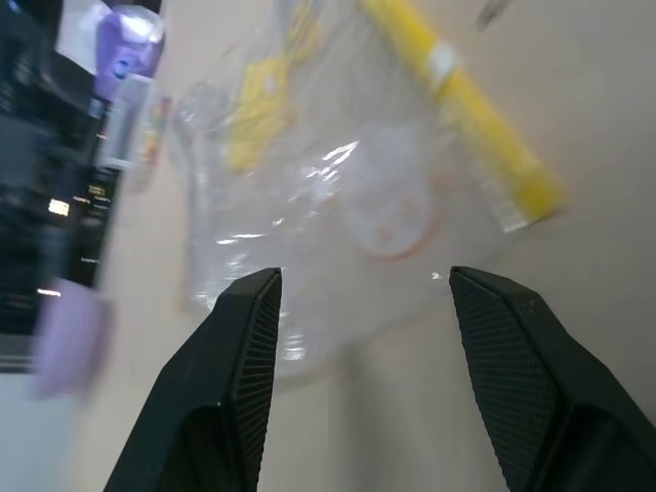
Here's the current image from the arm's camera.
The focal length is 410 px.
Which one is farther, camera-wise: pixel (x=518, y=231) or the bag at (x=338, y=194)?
The bag at (x=338, y=194), by depth.
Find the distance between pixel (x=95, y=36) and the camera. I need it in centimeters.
I'd say 57.3 cm.
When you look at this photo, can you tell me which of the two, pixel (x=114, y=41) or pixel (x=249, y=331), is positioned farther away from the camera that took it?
It would be pixel (x=114, y=41).
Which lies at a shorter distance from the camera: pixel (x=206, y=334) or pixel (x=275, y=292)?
Pixel (x=206, y=334) is closer.
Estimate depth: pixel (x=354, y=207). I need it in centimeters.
Approximately 14.2 cm.
